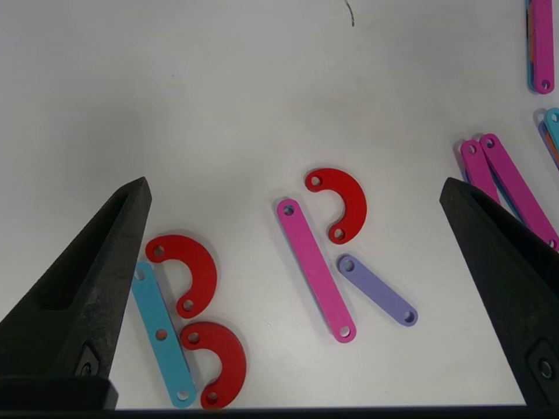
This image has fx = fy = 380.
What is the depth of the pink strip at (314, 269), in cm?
32.3
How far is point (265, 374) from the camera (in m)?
0.316
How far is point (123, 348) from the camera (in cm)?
30.4
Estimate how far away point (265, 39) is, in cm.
34.5
